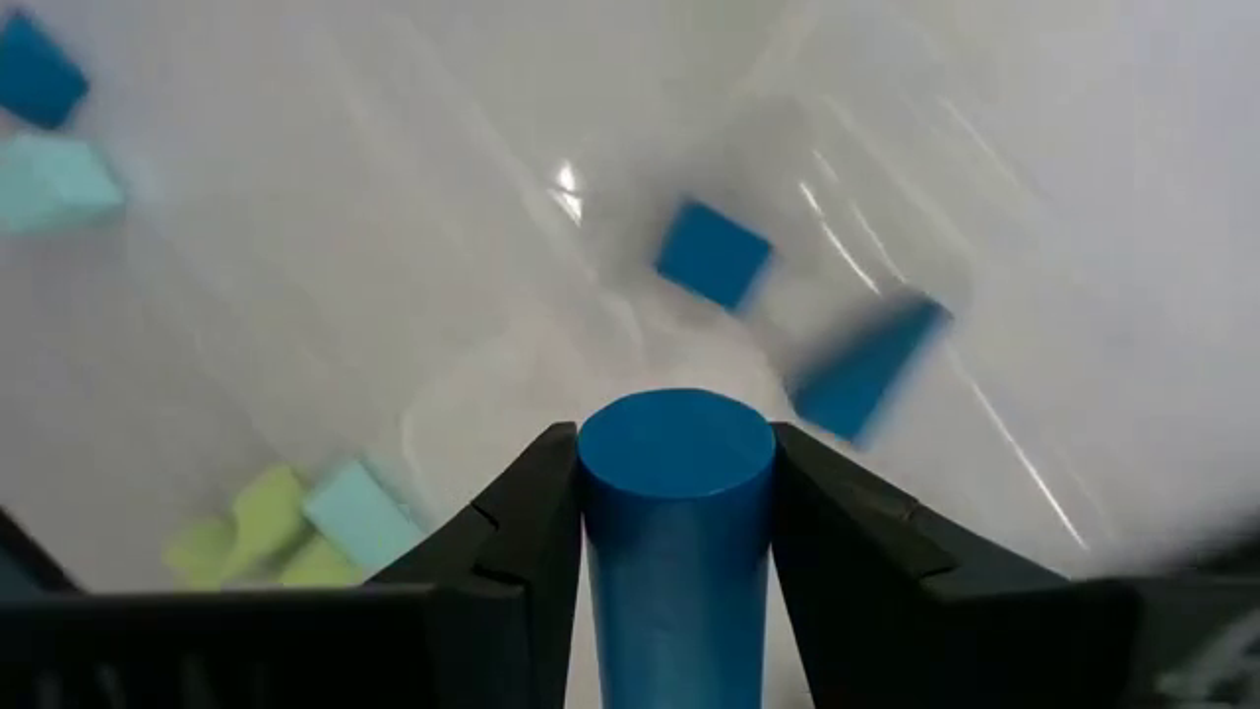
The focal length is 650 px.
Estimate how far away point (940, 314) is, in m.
0.236
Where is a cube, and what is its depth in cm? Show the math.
Position in the image: (709, 253)
Edges: (665, 230), (755, 279)
Apparent span = sqrt((755 - 665)^2 + (279 - 230)^2) = 102 px
Real span ≈ 3.7 cm
Depth = focal length * real span / apparent span = 650 * 3.7 / 102 = 23.6 cm
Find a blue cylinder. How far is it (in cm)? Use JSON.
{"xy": [674, 532], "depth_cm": 8.6}
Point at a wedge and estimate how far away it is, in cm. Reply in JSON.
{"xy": [867, 365], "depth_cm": 24.2}
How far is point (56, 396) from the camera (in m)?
0.311
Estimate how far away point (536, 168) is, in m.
0.259
